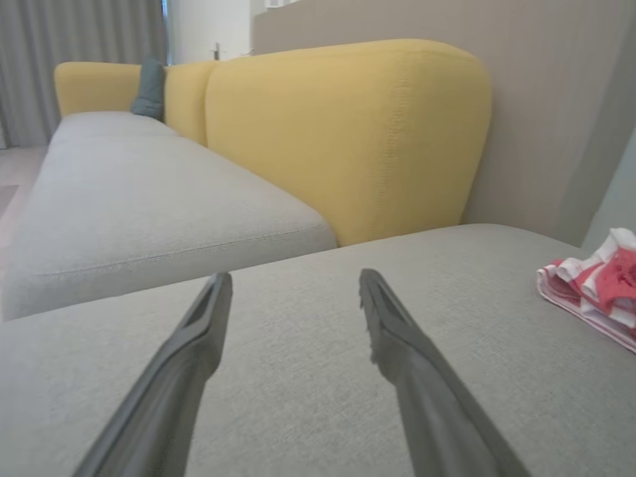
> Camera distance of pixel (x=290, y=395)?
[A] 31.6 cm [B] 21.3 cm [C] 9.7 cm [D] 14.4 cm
[B] 21.3 cm
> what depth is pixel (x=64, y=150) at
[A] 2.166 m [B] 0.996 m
[B] 0.996 m
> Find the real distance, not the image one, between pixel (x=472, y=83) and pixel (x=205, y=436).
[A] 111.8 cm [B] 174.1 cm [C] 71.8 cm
[C] 71.8 cm
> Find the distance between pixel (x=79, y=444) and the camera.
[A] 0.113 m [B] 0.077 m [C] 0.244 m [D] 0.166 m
[D] 0.166 m
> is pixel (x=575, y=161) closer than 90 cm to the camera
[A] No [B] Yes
[B] Yes
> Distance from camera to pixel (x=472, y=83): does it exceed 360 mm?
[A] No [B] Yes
[B] Yes
